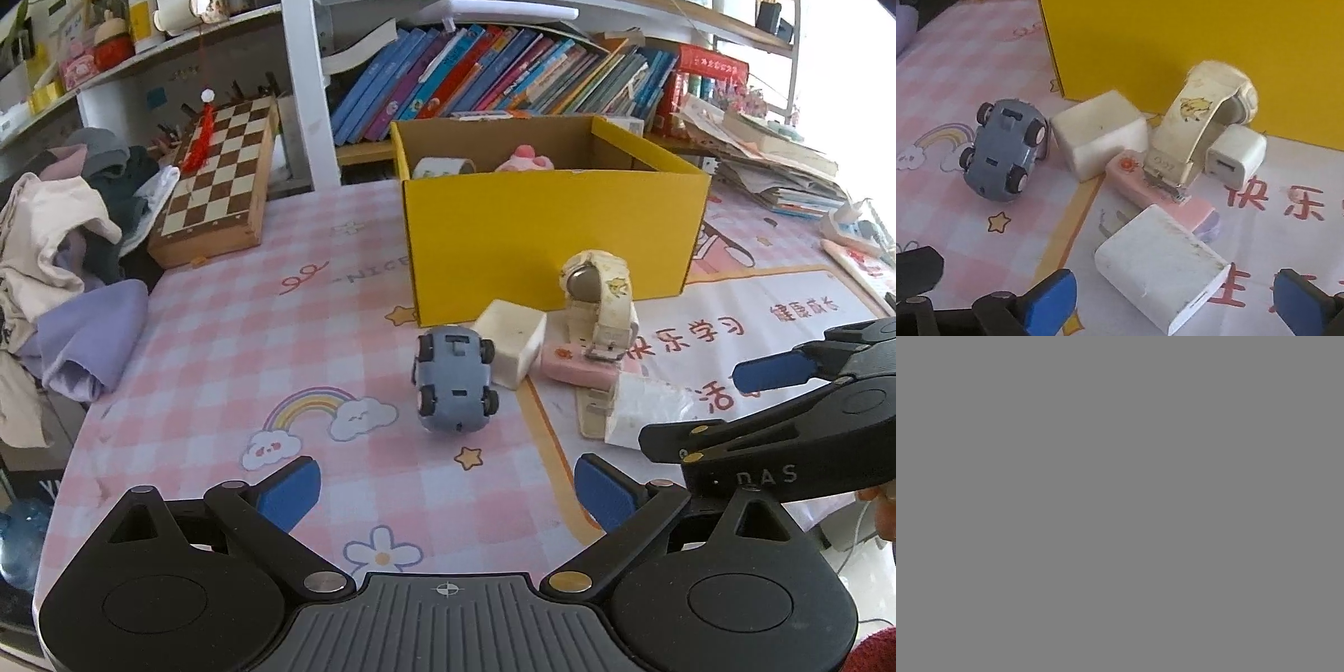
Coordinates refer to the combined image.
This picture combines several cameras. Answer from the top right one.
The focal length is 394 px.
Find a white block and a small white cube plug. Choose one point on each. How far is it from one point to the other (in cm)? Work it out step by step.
White block: pixel (1099, 134), depth ≈ 23.4 cm
Small white cube plug: pixel (1236, 155), depth ≈ 22.4 cm
Gap in the image plane ≈ 8.2 cm
Depth gap = 23.4 − 22.4 = 1.0 cm
Straight-line distance = √(gap in the image plane² + depth gap²) = √(8.2² + 1.0²) = 8.3 cm
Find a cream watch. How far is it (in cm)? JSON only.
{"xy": [1206, 116], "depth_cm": 19.3}
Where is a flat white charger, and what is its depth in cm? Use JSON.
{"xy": [1164, 274], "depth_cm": 17.5}
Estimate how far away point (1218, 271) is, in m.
0.176
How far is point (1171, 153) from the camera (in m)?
0.197
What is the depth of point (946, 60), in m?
0.368
